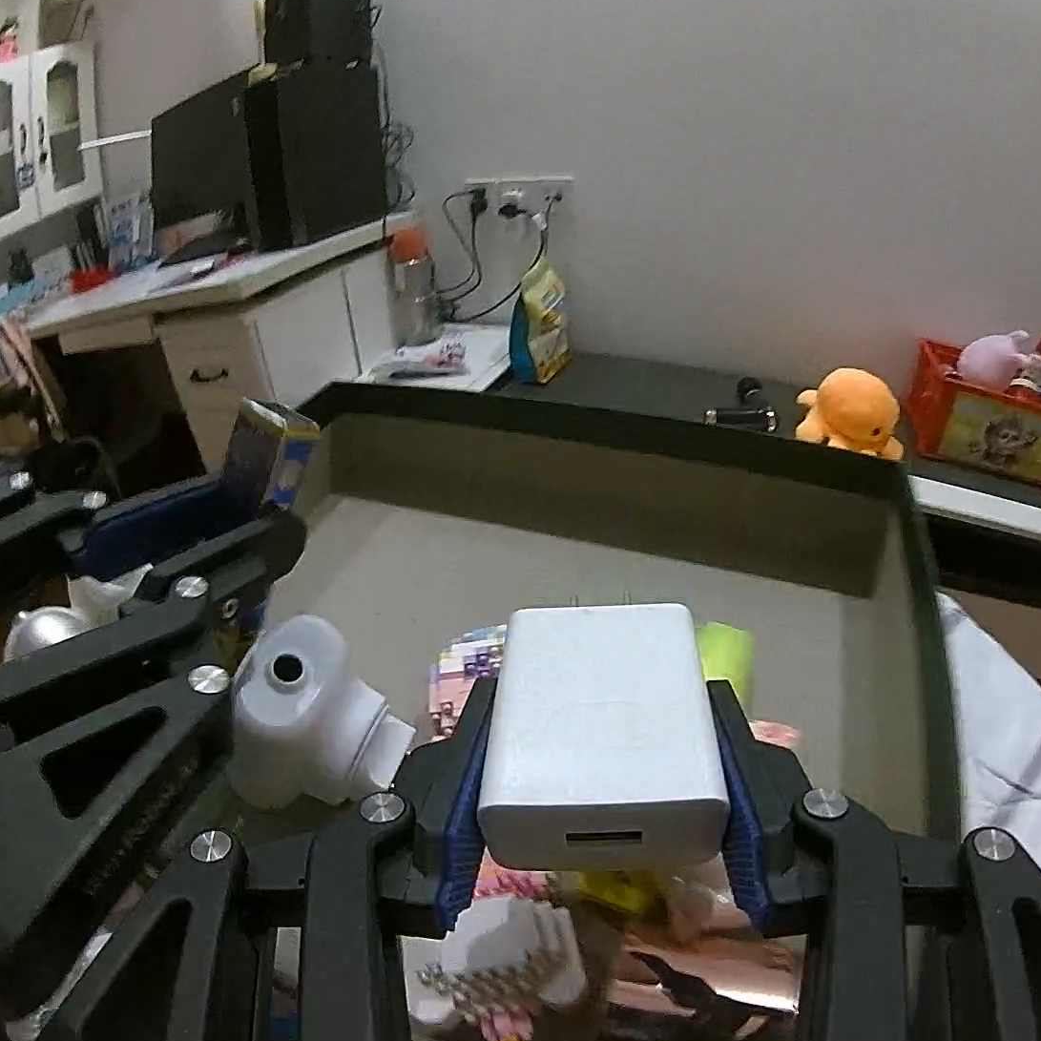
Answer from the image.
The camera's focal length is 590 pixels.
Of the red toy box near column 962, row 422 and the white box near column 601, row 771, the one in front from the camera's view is the white box.
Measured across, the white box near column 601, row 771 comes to 3.7 cm.
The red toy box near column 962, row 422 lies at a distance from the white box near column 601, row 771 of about 104.3 cm.
